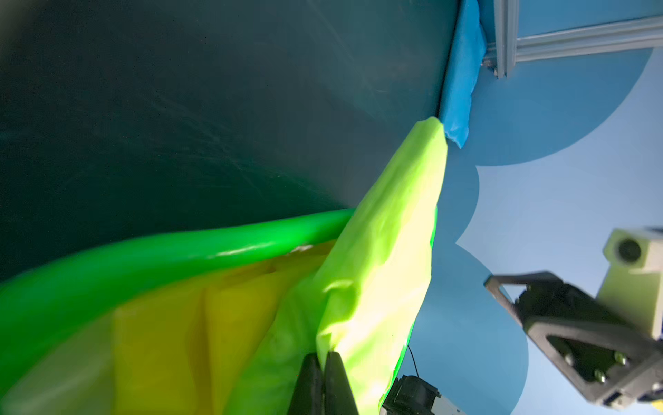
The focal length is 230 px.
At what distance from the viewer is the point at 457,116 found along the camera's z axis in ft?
1.69

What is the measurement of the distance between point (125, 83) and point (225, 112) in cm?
5.0

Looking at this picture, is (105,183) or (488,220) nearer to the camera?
(105,183)

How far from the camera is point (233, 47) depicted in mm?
146

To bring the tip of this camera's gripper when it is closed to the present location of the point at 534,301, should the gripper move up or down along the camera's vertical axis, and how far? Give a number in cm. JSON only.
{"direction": "down", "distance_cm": 4.1}

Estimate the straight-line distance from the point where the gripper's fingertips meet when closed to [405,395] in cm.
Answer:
49.5

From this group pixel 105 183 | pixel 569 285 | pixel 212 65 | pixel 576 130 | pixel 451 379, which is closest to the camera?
pixel 105 183

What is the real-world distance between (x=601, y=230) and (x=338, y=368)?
75.8 centimetres

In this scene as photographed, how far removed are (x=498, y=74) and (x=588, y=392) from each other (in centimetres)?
66.3

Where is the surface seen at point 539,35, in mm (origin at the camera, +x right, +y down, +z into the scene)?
(489, -388, 535)

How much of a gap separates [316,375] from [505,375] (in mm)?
872

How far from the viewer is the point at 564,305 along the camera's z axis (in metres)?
0.25

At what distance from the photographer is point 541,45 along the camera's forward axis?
1.784ft

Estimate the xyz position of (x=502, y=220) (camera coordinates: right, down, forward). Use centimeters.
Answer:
(46.9, 1.4, 62.2)

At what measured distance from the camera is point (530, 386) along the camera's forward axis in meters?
0.63

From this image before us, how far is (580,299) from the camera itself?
0.24 m

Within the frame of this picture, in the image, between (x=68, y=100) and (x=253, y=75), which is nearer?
(x=68, y=100)

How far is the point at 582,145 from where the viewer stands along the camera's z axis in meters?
0.53

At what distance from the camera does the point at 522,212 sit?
0.60 meters

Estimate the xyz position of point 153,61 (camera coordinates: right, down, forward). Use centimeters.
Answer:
(-9.0, -7.4, 12.0)

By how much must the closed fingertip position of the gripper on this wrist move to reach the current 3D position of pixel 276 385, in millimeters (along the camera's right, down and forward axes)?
(-21, 14, -2)

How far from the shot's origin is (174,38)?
124 millimetres

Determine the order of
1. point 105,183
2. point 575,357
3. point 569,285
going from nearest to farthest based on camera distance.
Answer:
1. point 105,183
2. point 575,357
3. point 569,285

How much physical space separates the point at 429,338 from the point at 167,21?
0.92 m

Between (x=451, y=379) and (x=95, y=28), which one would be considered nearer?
(x=95, y=28)

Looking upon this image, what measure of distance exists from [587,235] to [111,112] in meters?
0.83

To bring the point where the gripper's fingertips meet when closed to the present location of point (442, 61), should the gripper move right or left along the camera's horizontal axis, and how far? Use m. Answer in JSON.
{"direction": "right", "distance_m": 0.220}
